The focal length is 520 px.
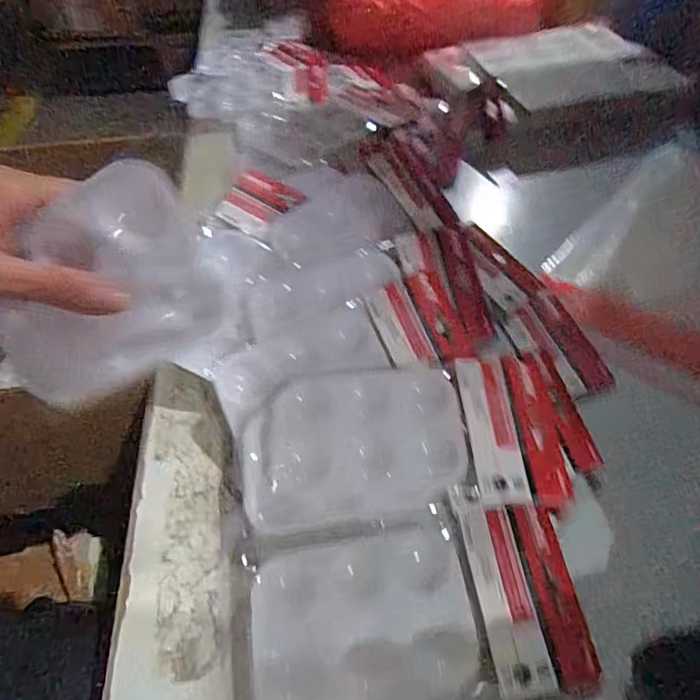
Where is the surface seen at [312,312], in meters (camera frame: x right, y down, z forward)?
(-0.029, -0.030, 0.413)

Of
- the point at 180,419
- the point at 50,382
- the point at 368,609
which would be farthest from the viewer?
the point at 180,419

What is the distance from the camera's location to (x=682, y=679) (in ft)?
0.903

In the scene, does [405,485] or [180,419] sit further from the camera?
[180,419]

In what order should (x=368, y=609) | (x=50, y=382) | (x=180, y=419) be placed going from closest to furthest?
(x=50, y=382) < (x=368, y=609) < (x=180, y=419)

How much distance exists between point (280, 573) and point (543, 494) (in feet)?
0.554

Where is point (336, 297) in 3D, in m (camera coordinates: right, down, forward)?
(-0.010, -0.042, 0.416)

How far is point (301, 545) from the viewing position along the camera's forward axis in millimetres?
331

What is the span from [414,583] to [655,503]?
0.174 meters

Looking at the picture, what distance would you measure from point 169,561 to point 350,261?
0.253 m

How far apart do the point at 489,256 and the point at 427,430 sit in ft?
0.691

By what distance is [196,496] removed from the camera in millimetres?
394

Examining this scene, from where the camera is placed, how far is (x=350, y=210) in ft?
1.473

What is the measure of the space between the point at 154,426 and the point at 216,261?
140mm

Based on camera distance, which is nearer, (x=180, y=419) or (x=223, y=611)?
(x=223, y=611)

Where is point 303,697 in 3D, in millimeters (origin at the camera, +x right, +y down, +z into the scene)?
(-24, 183, 290)

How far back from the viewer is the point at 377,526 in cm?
33.3

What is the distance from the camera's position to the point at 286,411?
1.230ft

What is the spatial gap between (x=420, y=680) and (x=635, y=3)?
91.6 cm

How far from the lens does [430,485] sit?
33.3 cm

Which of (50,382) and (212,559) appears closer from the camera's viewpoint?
(50,382)

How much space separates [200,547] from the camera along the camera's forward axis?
37.0 centimetres

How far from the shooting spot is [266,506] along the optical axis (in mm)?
342
